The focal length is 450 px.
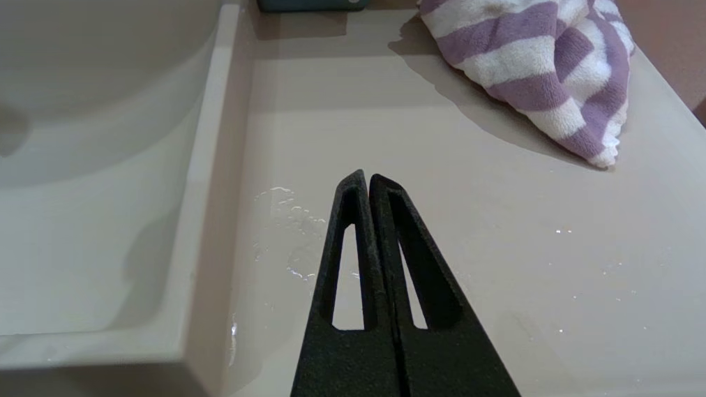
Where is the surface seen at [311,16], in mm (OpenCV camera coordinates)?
(-43, -187, 464)

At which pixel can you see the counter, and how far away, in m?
(449, 235), 0.297 m

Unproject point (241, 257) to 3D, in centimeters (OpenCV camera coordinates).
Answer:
(-7.3, 3.8, 28.9)

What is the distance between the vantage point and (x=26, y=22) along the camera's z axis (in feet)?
1.237

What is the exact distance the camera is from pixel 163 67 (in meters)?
0.388

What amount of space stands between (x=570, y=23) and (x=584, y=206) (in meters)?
0.137

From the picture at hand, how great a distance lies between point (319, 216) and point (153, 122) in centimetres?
18.2

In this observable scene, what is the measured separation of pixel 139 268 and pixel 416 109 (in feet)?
0.799

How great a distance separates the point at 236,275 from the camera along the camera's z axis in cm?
28.1

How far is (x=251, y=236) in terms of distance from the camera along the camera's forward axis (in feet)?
0.981

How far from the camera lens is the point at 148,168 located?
0.353 m

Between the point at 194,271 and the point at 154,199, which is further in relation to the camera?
the point at 154,199

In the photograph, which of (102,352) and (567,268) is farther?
(567,268)

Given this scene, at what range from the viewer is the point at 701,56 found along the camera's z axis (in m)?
0.547

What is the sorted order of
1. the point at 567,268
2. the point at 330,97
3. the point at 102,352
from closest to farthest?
the point at 102,352
the point at 567,268
the point at 330,97

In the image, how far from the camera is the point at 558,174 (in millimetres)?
330

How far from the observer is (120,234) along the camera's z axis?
322mm

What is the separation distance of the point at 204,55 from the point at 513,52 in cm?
24.5
